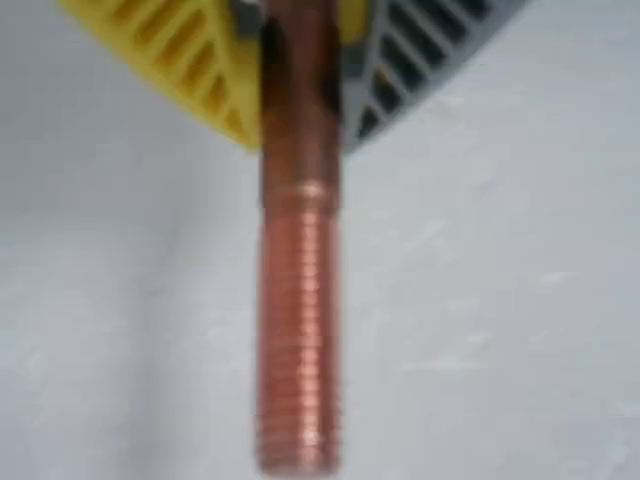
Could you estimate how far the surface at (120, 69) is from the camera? 13.9 centimeters
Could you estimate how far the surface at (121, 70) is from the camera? 13.9 centimeters
